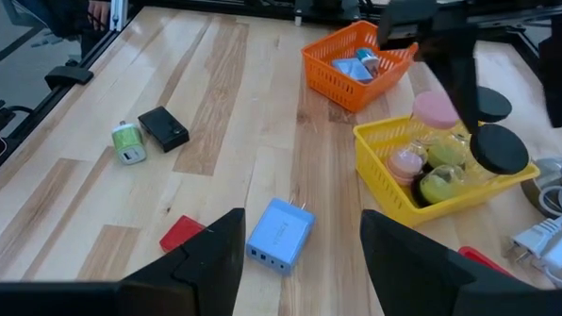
Suppose the red block at (187, 227) and the pink lid at (435, 111) switched positions. On which side of the pink lid at (435, 111) would the red block at (187, 227) then be, right or left? Return JSON. Answer: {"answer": "right"}
Which way should the wrist camera pan, right or left, to bring the pink lid at (435, 111) to the middle of the image? Return JSON. Answer: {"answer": "right"}
If the robot visits the red block at (187, 227) first and then the black lid at (497, 147), which way does it travel between them, left or right? Return JSON. Answer: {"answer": "right"}
If this image were projected onto a thin translucent screen, which side of the black lid at (497, 147) would the light-blue block at (279, 235) seem to be on, right or left, to someone standing behind the screen? Return JSON. Answer: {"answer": "right"}
